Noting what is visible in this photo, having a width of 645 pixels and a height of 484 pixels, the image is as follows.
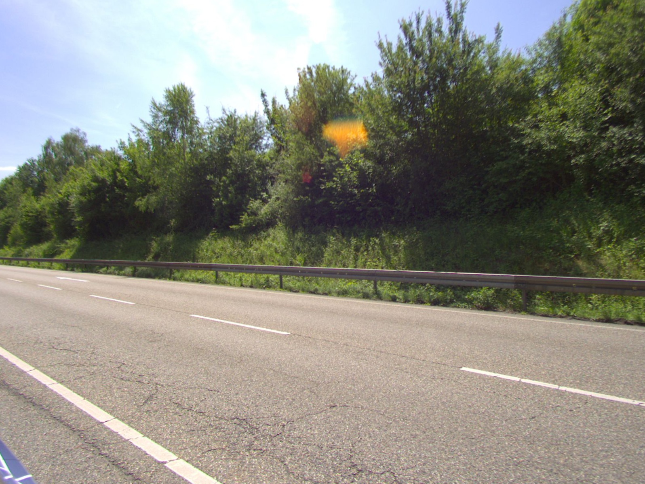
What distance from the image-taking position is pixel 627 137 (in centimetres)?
1135

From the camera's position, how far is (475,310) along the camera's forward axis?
29.7 ft

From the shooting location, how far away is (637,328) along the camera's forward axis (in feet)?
22.6

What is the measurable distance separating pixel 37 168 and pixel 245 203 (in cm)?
6782

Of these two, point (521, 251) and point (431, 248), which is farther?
point (431, 248)

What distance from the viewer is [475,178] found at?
14352mm

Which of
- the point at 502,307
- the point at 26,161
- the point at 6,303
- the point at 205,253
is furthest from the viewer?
the point at 26,161

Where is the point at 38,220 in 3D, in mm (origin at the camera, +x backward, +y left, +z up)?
(-49109, 35301, 2593)

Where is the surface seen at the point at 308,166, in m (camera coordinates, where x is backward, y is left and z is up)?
(-17.91, 0.60, 3.27)

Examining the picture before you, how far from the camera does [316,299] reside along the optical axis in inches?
430

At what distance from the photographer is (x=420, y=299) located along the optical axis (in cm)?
1084

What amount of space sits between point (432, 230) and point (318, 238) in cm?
484

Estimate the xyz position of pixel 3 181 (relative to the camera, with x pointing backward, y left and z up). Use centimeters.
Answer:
(-7362, 5966, 1099)

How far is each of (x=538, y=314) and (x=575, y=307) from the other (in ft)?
3.58

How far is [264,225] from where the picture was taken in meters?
20.4

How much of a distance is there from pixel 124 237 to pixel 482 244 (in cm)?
2707

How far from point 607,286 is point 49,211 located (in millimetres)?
47206

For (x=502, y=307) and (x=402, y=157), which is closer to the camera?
(x=502, y=307)

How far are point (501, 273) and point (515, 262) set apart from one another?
1.93 m

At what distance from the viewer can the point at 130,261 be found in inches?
878

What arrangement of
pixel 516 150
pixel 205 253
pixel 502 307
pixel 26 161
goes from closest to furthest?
pixel 502 307, pixel 516 150, pixel 205 253, pixel 26 161

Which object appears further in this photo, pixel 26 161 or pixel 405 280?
pixel 26 161

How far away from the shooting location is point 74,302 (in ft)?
35.5
